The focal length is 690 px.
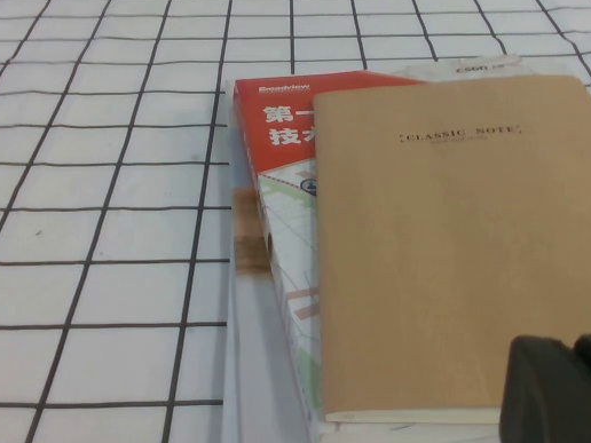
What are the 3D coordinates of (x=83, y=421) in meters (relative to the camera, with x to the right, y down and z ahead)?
(-0.078, 0.073, 0.253)

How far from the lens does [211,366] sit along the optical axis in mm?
271

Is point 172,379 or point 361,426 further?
point 172,379

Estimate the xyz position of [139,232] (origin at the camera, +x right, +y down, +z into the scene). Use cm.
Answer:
(-7.5, 0.6, 33.5)

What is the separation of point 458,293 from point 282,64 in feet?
0.864

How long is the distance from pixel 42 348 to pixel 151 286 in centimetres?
5.2

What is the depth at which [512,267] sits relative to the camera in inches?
10.36

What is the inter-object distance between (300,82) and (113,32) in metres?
0.181

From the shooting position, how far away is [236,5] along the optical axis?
1.797 ft

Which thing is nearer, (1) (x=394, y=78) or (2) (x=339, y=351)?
(2) (x=339, y=351)

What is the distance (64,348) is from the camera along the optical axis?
28.0 centimetres

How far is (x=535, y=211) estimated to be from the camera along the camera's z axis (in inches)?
11.39

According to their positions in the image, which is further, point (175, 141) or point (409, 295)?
point (175, 141)

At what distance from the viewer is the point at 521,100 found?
0.358 metres

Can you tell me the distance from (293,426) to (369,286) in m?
0.058

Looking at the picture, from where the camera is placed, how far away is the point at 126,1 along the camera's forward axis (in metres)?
0.555

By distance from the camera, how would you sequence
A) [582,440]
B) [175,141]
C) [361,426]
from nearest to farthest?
[582,440], [361,426], [175,141]

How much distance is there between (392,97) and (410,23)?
17.3 cm

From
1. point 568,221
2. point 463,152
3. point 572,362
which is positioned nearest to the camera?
point 572,362

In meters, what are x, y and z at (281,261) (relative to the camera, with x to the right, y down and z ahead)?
(-0.006, 0.016, 0.282)

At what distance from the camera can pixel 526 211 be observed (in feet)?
0.950

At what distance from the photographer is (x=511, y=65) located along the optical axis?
1.356ft

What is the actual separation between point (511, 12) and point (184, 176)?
1.005 feet
